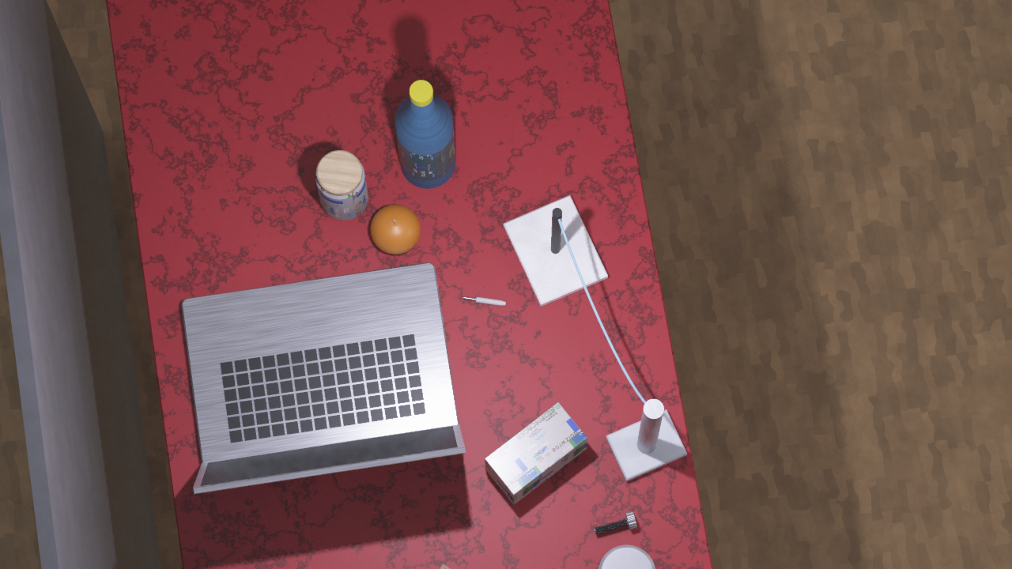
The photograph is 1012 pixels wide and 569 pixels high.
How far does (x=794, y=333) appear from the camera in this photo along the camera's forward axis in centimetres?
489.5

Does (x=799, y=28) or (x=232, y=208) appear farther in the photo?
(x=799, y=28)

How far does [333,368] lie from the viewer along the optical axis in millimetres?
3976

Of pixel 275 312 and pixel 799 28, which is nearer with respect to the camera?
pixel 275 312

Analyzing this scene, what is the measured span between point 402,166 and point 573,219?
0.24 meters

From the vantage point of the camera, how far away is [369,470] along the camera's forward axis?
155.59 inches

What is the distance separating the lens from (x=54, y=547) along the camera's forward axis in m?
3.49

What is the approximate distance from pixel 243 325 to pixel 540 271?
407 mm

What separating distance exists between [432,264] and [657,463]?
0.41m

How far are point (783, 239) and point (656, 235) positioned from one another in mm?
211

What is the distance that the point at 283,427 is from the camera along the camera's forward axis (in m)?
3.96

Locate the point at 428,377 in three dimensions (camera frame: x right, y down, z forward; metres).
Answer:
(-0.103, 0.125, 3.973)

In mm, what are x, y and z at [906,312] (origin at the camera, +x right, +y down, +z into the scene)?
(663, 46, 4904)

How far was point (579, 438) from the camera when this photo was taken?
389.1 centimetres

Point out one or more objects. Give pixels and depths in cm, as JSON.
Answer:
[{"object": "plug", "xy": [486, 300], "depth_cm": 400.5}, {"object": "laptop", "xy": [320, 377], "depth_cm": 397.3}]

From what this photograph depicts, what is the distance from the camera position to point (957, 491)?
4824mm

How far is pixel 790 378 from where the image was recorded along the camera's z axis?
15.995 feet
